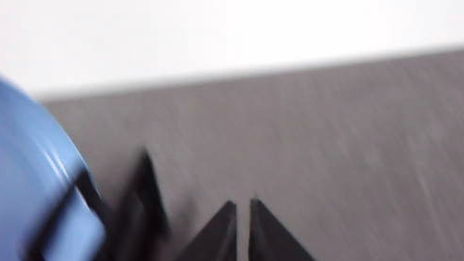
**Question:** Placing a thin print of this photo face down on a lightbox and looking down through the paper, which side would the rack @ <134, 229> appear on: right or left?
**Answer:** right

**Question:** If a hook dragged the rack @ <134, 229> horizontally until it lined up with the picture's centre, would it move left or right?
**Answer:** right

